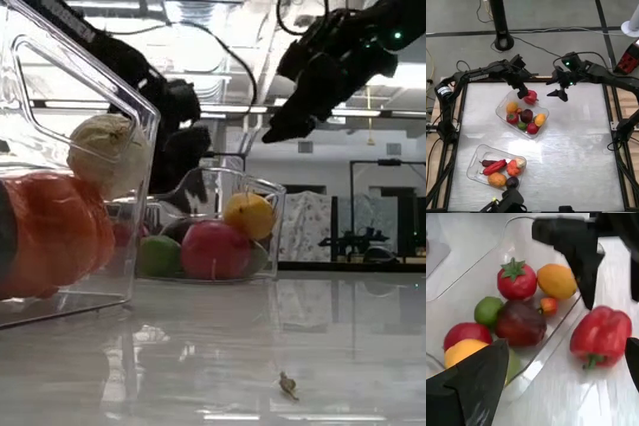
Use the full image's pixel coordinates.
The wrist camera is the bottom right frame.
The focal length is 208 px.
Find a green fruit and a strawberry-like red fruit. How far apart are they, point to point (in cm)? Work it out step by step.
Green fruit: at (488, 310), depth ≈ 30.9 cm
Strawberry-like red fruit: at (516, 280), depth ≈ 31.4 cm
Offset across the image ≈ 6.2 cm
Depth offset = 31.4 − 30.9 = 0.5 cm
Distance = √(offset across the image² + depth offset²) = √(6.2² + 0.5²) = 6.2 cm
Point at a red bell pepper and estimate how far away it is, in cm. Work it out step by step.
Location: (601, 337)
Edge pixels: (589, 365), (612, 308)
Apparent size = √((612 − 589)² + (365 − 308)²) = 61 px
True size ≈ 8.2 cm
Distance from the camera = focal length × true size / apparent size = 208 × 8.2 / 61 = 28.0 cm
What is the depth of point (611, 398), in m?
0.281
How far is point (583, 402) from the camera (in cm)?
28.1
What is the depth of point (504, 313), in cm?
29.2
